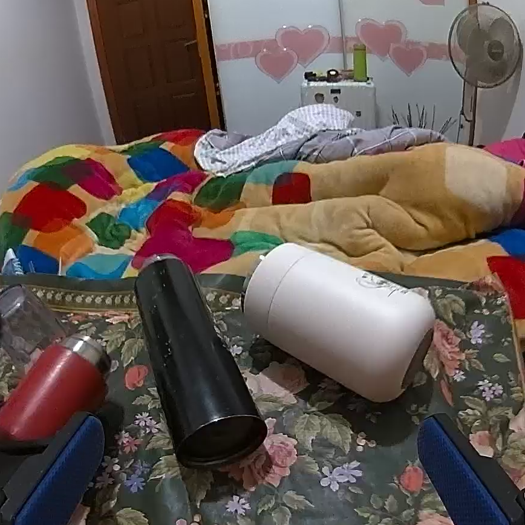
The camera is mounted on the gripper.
From the image, the width of the black tumbler is estimated at 56 millimetres.
In this image, the depth of the fan is roughly 1052 millimetres.
